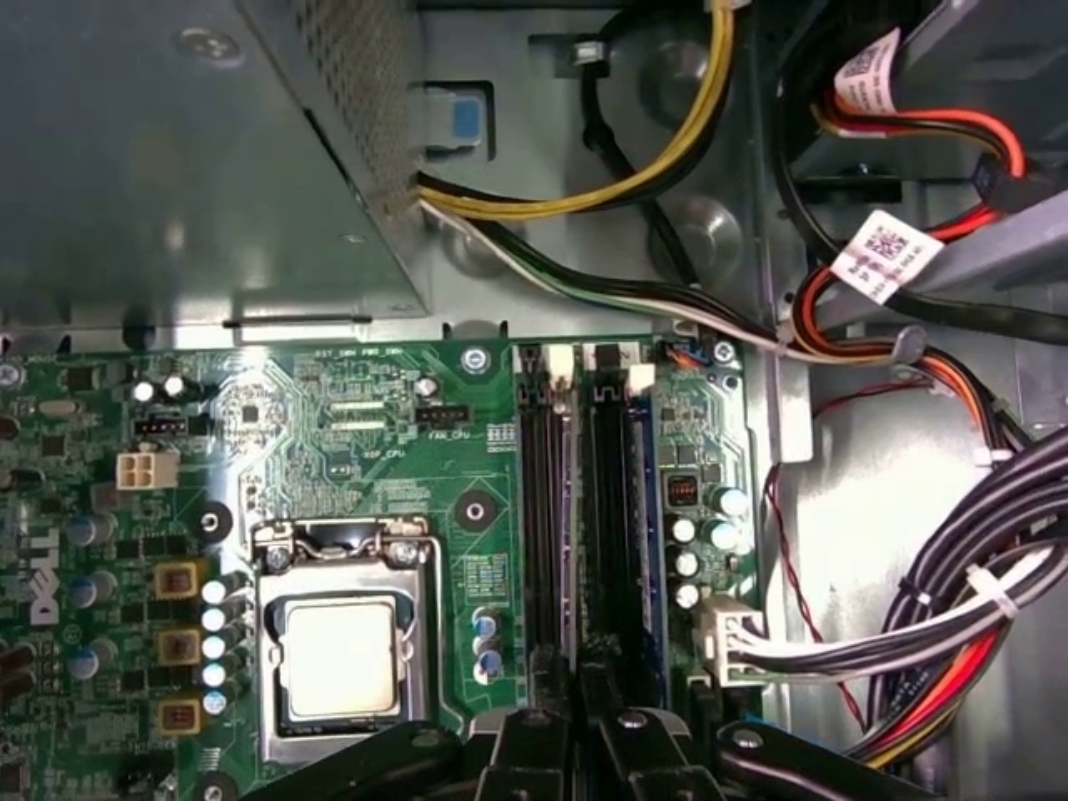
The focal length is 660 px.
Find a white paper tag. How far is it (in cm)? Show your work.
Location: (888, 251)
Endpoints: (857, 234), (914, 278)
Apparent size = sqrt((914 - 857)**2 + (278 - 234)**2) = 72 px
Actual size ~ 1.3 cm
Distance = focal length * actual size / apparent size = 660 * 1.3 / 72 = 11.9 cm
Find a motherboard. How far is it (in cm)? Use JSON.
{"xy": [276, 554], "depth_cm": 18.5}
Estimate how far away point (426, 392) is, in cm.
18.1
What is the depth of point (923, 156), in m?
0.191
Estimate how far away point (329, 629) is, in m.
0.181
